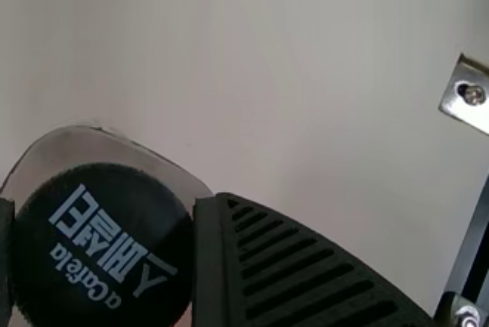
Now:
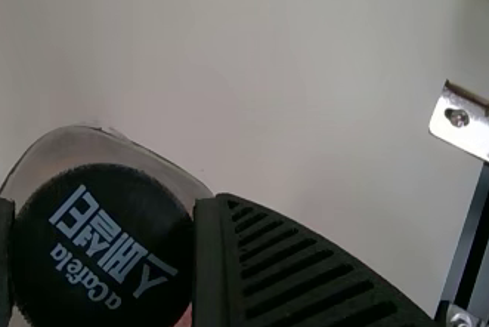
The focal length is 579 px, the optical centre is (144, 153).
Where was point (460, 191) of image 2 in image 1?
[472, 174]
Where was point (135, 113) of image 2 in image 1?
[119, 83]
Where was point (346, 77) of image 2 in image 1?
[349, 50]
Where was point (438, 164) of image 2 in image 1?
[448, 145]
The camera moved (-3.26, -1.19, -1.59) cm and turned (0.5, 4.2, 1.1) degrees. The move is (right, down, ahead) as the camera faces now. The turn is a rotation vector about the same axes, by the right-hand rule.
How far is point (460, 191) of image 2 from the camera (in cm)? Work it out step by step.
Match in image 1: (472, 174)
Lens distortion: small
With the camera's turn undone = (472, 174) rotated by (-0.5, -4.2, -1.1) degrees = (419, 173)
Disparity in x = 419 - 460 = -41 px
Pixels from centre = 419 - 144 = 275 px
Depth = (focal length * move right - pixels from centre * move ahead) / disparity = (579 * (-3.26) - 275 * (-1.59)) / (-41) = (-1887.54 - (-437.25)) / (-41) = -1450.29 / (-41) = 35.4 cm
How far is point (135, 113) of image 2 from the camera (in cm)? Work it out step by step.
Match in image 1: (119, 83)
Lens distortion: small
With the camera's turn undone = (119, 83) rotated by (-0.5, -4.2, -1.1) degrees = (75, 89)
Disparity in x = 75 - 135 = -60 px
Pixels from centre = 75 - 144 = -69 px
Depth = (focal length * move right - pixels from centre * move ahead) / disparity = (579 * (-3.26) - (-69) * (-1.59)) / (-60) = (-1887.54 - 109.71) / (-60) = -1997.25 / (-60) = 33.3 cm
